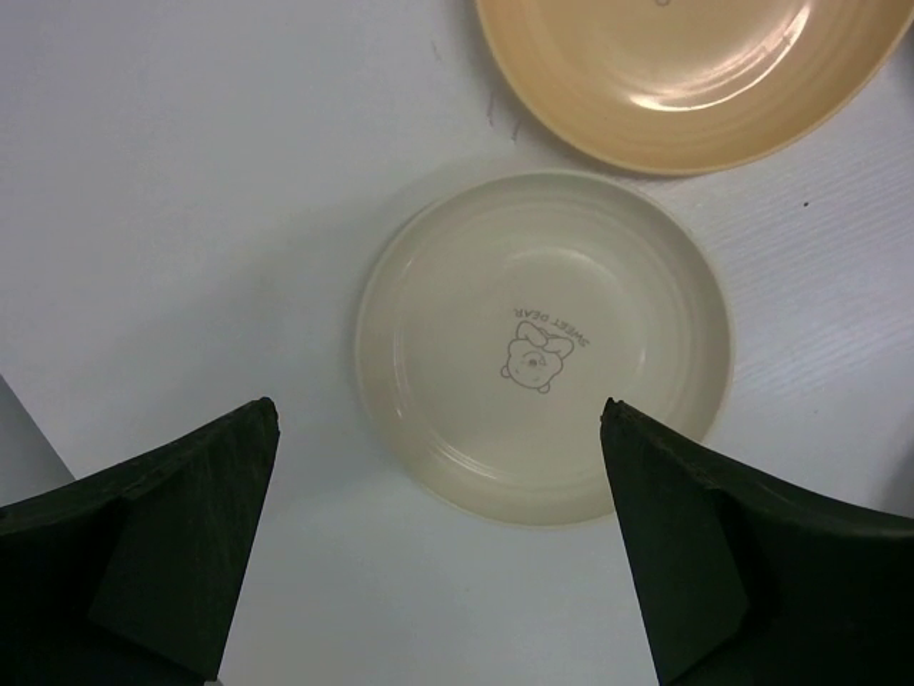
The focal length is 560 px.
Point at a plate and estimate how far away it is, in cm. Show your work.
Position in the image: (544, 293)
Endpoints: (399, 456), (680, 229)
Size in the image = sqrt((680 - 399)^2 + (456 - 229)^2) = 361 px
True size: about 19.4 cm
Depth = focal length * true size / size in the image = 560 * 19.4 / 361 = 30.1 cm
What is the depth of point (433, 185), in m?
0.30
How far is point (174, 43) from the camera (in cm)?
29.3
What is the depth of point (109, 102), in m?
0.30
